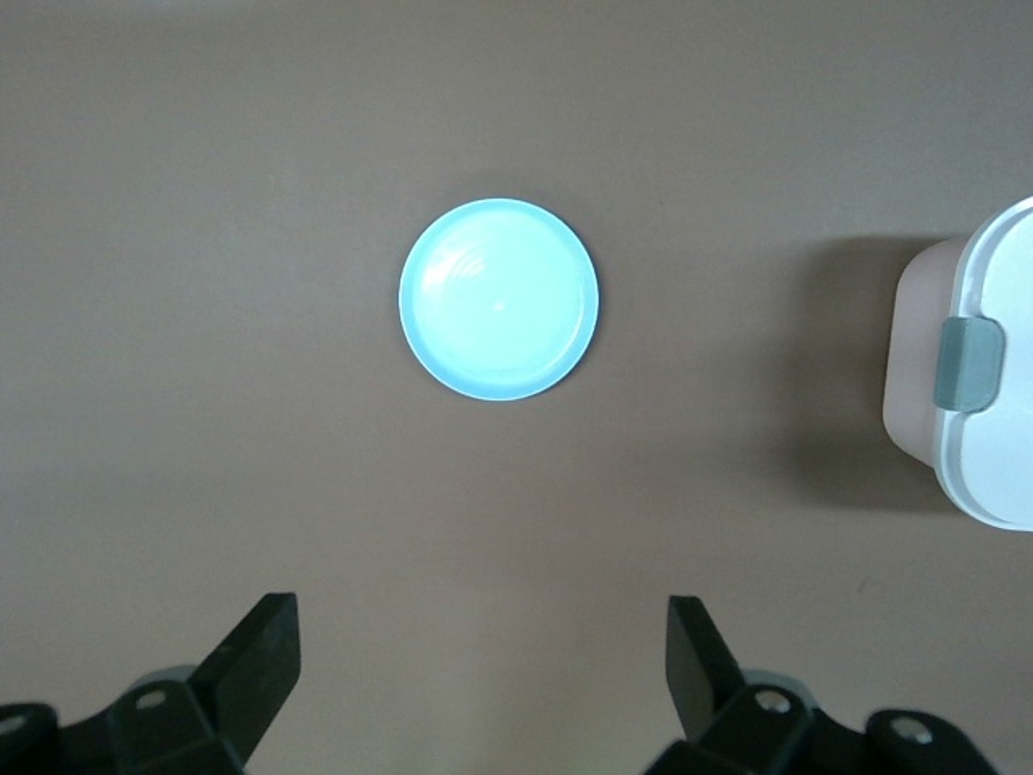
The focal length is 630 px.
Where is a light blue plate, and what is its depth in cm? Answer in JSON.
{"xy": [501, 289], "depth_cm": 58.8}
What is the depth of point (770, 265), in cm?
57.5
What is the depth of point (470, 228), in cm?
58.0
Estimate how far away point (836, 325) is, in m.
0.579
